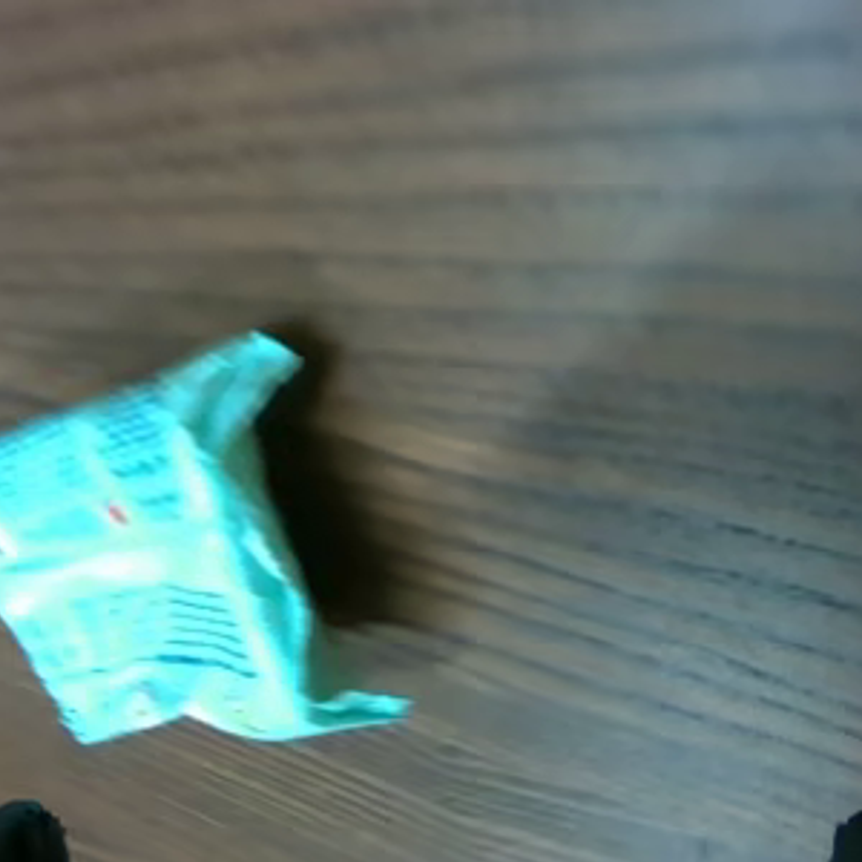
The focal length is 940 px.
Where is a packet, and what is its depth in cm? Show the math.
Location: (110, 515)
Edge pixels: (103, 398), (205, 721)
Apparent size = √((205 - 103)² + (721 - 398)²) = 339 px
Physical size ≈ 6.4 cm
Depth = focal length × physical size / apparent size = 940 × 6.4 / 339 = 17.7 cm
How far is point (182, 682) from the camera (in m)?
0.179
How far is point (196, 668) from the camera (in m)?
0.175
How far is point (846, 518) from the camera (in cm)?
13.5
